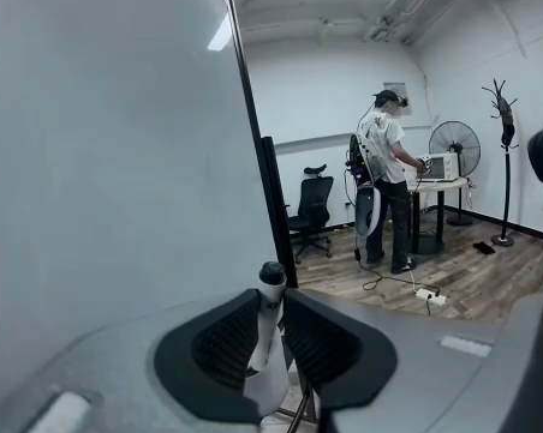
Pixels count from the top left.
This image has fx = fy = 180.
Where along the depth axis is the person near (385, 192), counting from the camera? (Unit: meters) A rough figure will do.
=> Relative to the camera, the person near (385, 192) sits at a depth of 1.5 m.
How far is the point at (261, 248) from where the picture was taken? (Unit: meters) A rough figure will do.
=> The camera sees the point at (261, 248) at a depth of 0.3 m.
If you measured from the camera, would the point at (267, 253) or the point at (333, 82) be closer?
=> From the camera's viewpoint, the closer of the point at (267, 253) and the point at (333, 82) is the point at (267, 253).
